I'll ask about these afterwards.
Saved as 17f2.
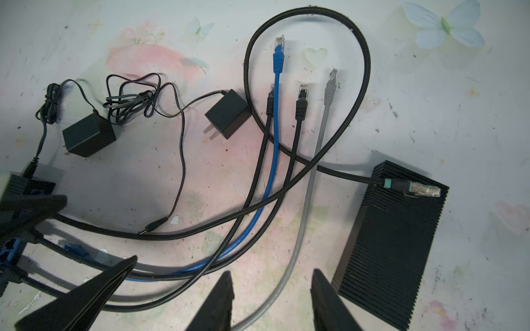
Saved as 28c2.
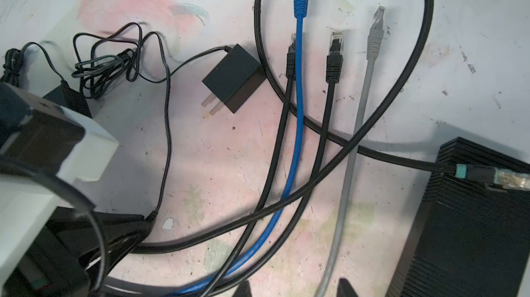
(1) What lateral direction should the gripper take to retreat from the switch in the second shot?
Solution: left
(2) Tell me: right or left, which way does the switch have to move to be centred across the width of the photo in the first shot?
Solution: left
